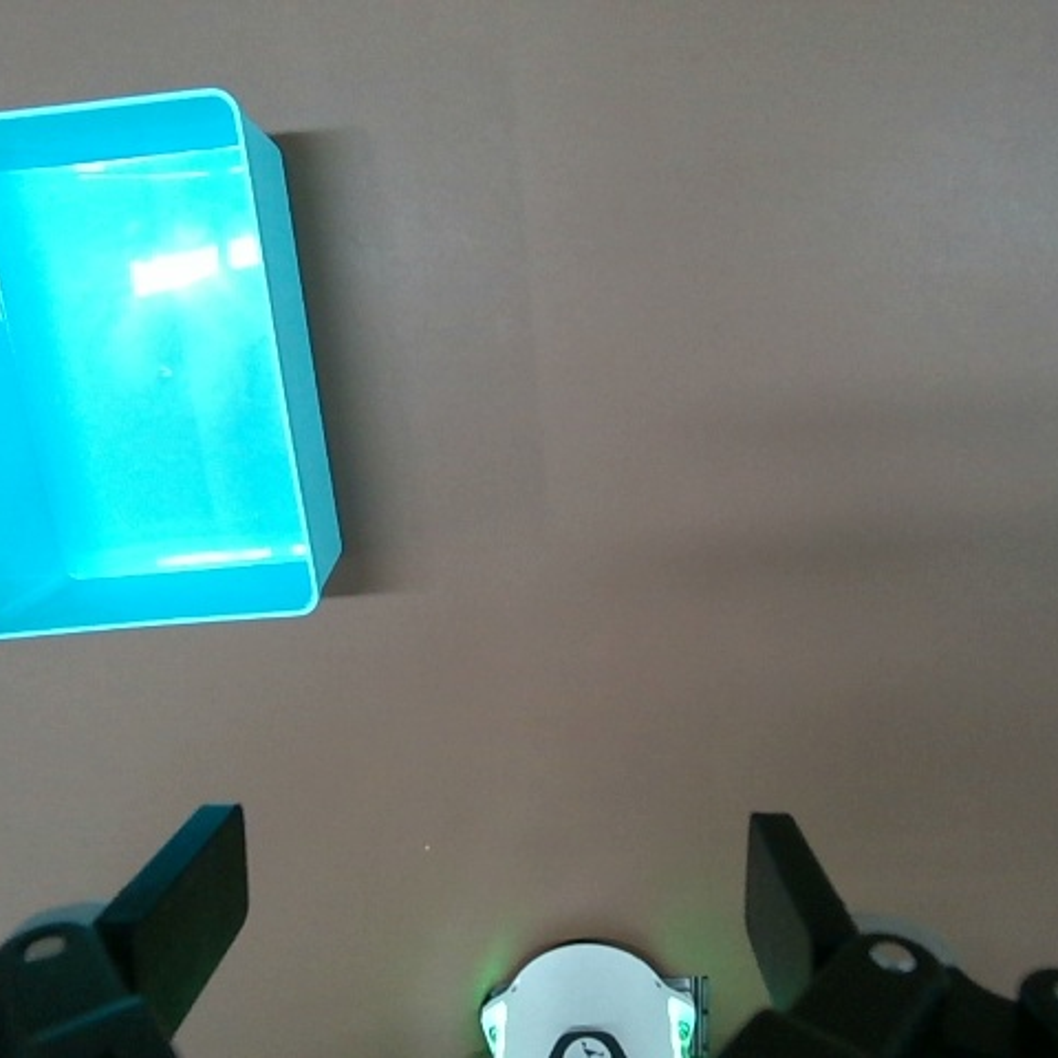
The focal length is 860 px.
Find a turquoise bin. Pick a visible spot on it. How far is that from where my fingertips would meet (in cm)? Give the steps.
Where the fingertips would meet: at (497, 861), depth ≈ 16.4 cm
Turquoise bin: at (314, 419), depth ≈ 61.2 cm
Forward = object depth - fingertip depth = 61.2 - 16.4 = 44.8 cm
Right of the fingertips ≈ -16.0 cm
Down from the fingertips ≈ -14.7 cm
Distance = √(forward² + right² + down²) = √(44.8² + (-16.0)² + (-14.7)²) = 49.8 cm
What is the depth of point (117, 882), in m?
0.739
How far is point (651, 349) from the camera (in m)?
0.617
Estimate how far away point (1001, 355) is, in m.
0.613
